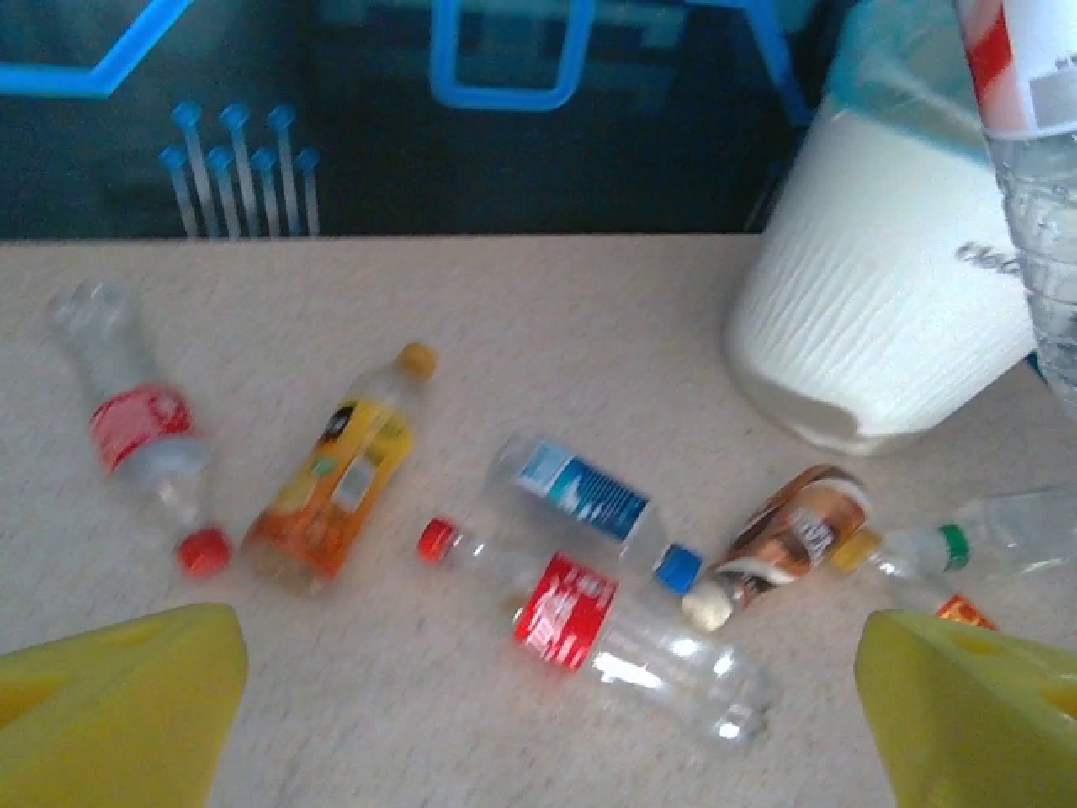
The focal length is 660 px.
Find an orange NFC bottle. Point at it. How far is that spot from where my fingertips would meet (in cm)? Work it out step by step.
Where the fingertips would meet: pixel (547, 643), depth ≈ 9.3 cm
Orange NFC bottle: pixel (297, 546), depth ≈ 39.3 cm
Forward = object depth − fingertip depth = 39.3 − 9.3 = 30.0 cm
Right of the fingertips ≈ -14.7 cm
Down from the fingertips ≈ 5.2 cm
Straight-line distance = √(forward² + right² + down²) = √(30.0² + (-14.7)² + 5.2²) = 33.8 cm
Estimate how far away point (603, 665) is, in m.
0.438
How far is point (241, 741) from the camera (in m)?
0.374
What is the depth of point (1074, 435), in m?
0.673
